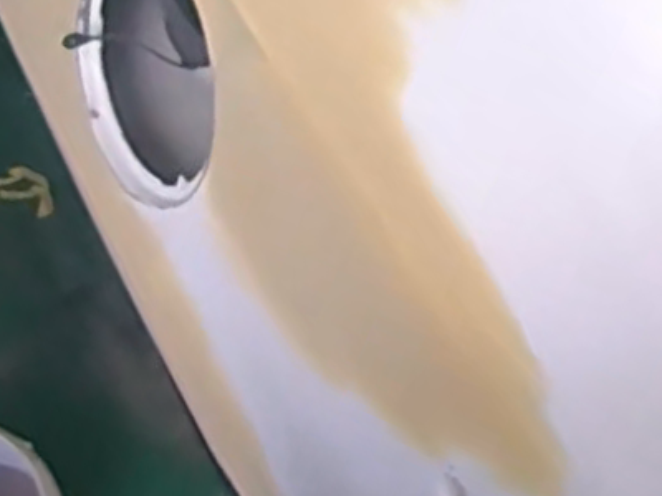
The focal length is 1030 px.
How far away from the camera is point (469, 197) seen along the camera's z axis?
53.5 cm

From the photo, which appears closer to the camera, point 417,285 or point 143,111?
point 417,285

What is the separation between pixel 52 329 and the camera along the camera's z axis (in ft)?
5.097

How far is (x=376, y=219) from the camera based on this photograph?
566mm

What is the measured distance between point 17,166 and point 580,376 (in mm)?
1333

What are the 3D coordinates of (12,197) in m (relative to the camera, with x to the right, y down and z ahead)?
(-0.515, -0.081, 1.640)

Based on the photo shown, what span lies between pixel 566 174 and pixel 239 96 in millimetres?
215

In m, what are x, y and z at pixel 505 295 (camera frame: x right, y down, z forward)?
(0.089, 0.025, 0.527)

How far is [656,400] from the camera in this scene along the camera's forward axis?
49.6 cm

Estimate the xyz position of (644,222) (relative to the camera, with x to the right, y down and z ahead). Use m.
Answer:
(0.147, -0.011, 0.493)

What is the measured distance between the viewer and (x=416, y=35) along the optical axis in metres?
0.539

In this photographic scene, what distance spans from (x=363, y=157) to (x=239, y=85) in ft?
0.349

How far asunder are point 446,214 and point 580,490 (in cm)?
15.6

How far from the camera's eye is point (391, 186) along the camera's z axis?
556 mm

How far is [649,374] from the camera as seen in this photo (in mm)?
495

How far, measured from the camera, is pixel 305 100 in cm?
58.5

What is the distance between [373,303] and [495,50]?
0.152 metres

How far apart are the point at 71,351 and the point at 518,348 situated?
1119 mm

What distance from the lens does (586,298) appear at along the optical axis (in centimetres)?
50.9
